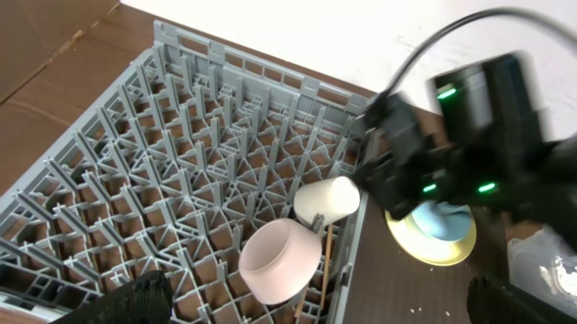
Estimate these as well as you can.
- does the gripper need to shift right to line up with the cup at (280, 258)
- No.
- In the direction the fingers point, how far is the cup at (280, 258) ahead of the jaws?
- 0.24m.
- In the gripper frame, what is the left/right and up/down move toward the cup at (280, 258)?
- 0.04m left, then 0.19m down.
